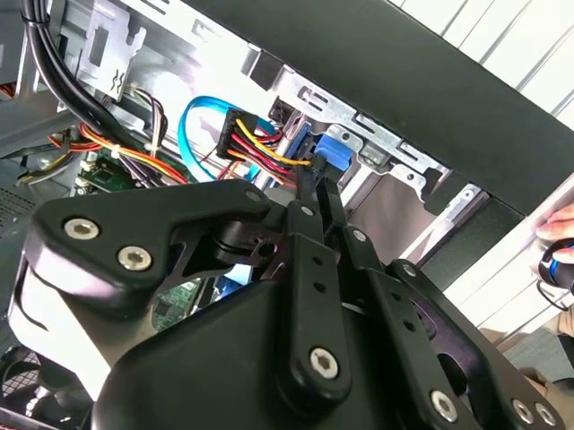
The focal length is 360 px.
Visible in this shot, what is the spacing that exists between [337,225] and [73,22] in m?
0.289

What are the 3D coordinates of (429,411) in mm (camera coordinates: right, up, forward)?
(26, -36, 63)

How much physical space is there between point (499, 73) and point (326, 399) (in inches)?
12.40

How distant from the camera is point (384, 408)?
69mm

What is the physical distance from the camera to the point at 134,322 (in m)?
0.071

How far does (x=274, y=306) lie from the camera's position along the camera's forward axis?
0.267ft

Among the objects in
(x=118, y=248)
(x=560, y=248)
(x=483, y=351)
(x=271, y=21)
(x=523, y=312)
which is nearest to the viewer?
(x=118, y=248)

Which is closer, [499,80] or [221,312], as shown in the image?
[221,312]

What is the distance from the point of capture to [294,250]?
93 mm

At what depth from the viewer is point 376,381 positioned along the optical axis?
7.5cm

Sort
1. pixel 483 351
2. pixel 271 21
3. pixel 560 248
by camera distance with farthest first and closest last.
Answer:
pixel 560 248
pixel 271 21
pixel 483 351

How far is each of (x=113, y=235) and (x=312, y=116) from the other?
0.096 metres

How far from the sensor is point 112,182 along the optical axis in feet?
1.045

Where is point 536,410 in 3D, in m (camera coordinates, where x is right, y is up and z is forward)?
(0.057, -0.045, 0.080)

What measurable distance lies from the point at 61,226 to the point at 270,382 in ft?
0.164

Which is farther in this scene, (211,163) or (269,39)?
(211,163)

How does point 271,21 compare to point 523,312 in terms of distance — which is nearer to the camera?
point 271,21

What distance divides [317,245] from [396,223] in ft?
0.537

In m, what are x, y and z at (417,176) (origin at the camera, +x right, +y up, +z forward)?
(0.060, 0.017, 0.161)

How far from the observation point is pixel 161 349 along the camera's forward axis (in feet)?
0.197

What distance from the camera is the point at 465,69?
4.94 inches

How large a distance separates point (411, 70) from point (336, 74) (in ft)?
0.087

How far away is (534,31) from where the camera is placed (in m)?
0.269
